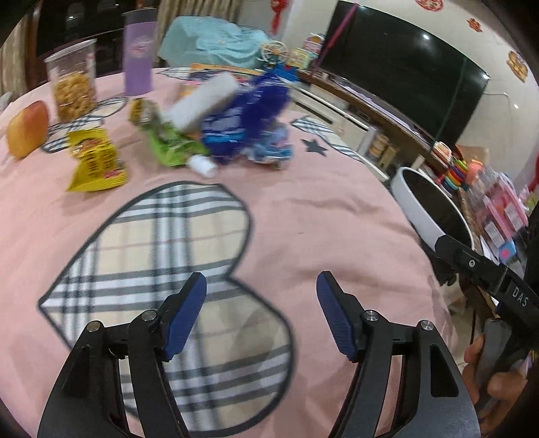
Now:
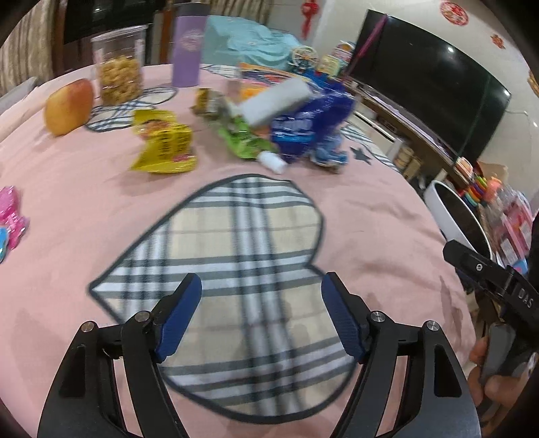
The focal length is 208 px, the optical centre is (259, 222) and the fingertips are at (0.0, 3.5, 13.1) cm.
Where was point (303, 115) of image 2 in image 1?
[231, 111]
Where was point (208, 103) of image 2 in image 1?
[142, 112]
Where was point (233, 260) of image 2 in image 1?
[150, 274]
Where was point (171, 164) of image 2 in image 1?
[103, 181]
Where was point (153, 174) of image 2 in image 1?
[89, 192]
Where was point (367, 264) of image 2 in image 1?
[303, 271]
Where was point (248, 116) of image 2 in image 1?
[177, 121]
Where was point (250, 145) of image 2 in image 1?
[180, 151]
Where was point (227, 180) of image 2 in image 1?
[153, 191]
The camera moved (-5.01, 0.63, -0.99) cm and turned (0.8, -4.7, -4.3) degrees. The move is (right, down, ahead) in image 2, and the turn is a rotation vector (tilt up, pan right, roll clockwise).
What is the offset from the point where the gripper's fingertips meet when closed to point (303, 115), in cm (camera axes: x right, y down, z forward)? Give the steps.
Match in image 1: (231, 111)
Lens distortion: too large to triangulate
Depth by eye ~ 19.5 cm
Right of the camera ~ 4.6 cm
Down from the camera ~ -11.3 cm
From the fingertips = (right, down, depth) - fingertips = (4.6, -11.3, 19.5) - (0.0, 3.5, 13.1) = (4.6, -14.8, 6.4) cm
Between the fingers? no
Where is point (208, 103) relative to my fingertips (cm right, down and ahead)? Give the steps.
Match in image 1: (142, 112)
Lens distortion: too large to triangulate
Depth by eye ~ 20.9 cm
Right of the camera ~ -6.0 cm
Down from the camera ~ -13.8 cm
From the fingertips = (right, down, depth) - fingertips = (-6.0, -13.8, 20.9) - (0.0, 3.5, 13.1) = (-6.0, -17.3, 7.8) cm
Between the fingers? no
